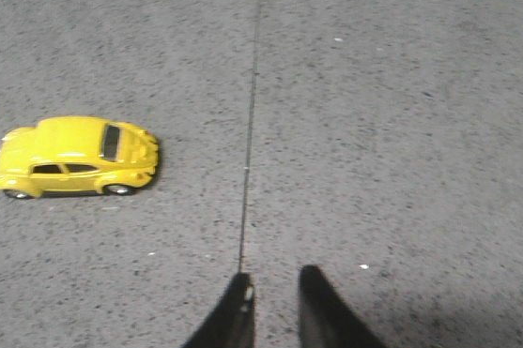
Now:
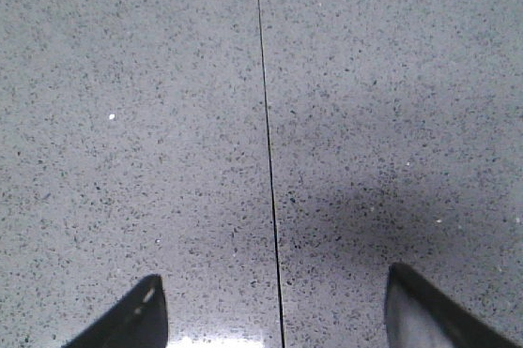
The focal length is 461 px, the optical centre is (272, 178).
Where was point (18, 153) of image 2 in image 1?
[28, 98]
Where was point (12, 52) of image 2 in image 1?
[48, 27]
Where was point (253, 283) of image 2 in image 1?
[215, 221]
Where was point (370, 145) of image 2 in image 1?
[352, 106]
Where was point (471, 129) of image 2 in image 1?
[458, 97]
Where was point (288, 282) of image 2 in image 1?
[253, 223]
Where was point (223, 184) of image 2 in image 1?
[204, 132]
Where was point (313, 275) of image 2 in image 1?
[279, 218]
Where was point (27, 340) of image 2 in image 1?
out of view
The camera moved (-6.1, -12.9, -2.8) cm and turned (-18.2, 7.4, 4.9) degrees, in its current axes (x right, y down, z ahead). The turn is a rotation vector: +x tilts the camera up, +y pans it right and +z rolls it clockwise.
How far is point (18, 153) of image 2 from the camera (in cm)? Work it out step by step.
In image 1: (28, 98)
Lens distortion: small
With the camera's turn undone = (28, 98) rotated by (18.2, -7.4, -4.9) degrees = (-104, -53)
Disparity in y = -53 − 153 = -206 px
Pixels from centre = -53 − 178 = -231 px
Depth = (focal length × move down − pixels from centre × move ahead) / disparity = (461 × (-12.9) − (-231) × (-2.8)) / (-206) = (-5946.9 − 646.8) / (-206) = -6593.7 / (-206) = 32.0 cm
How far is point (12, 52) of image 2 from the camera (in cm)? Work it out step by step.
In image 1: (48, 27)
Lens distortion: small
With the camera's turn undone = (48, 27) rotated by (18.2, -7.4, -4.9) degrees = (-105, -155)
Disparity in y = -155 − 52 = -207 px
Pixels from centre = -155 − 178 = -333 px
Depth = (focal length × move down − pixels from centre × move ahead) / disparity = (461 × (-12.9) − (-333) × (-2.8)) / (-207) = (-5946.9 − 932.4) / (-207) = -6879.3 / (-207) = 33.2 cm
